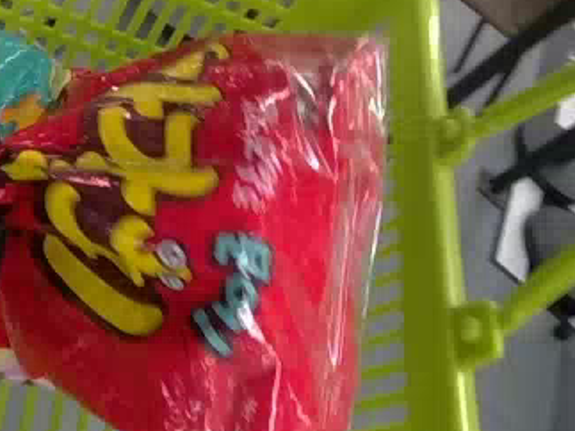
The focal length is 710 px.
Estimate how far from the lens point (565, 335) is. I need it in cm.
Close to 191.6 centimeters.

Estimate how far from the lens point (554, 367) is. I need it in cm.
Close to 185.3 centimeters.

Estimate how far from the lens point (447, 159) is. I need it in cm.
Close to 29.4 centimeters.

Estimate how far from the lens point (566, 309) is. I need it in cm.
Close to 196.9 centimeters.

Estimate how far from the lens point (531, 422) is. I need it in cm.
Close to 171.4 centimeters.

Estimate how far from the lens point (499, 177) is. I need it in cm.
Close to 202.6 centimeters.

